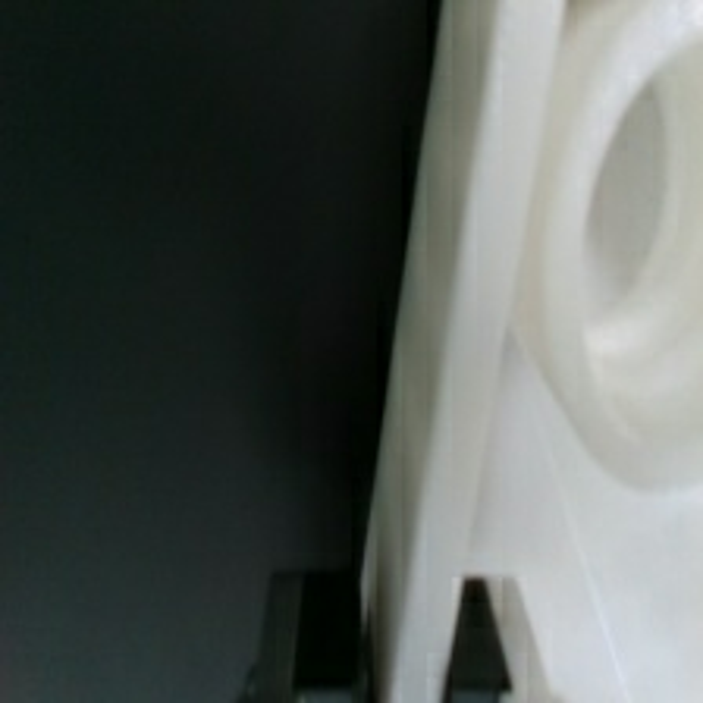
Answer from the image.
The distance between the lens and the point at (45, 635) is 3.9 inches.
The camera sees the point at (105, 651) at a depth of 4.0 inches.
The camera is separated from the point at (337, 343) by 3.6 inches.
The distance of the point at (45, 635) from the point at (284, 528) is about 2.0 inches.
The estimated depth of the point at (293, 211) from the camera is 3.4 inches.
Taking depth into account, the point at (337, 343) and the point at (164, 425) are 1.3 inches apart.
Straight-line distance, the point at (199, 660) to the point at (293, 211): 2.2 inches.
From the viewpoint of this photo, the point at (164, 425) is 3.7 inches away.
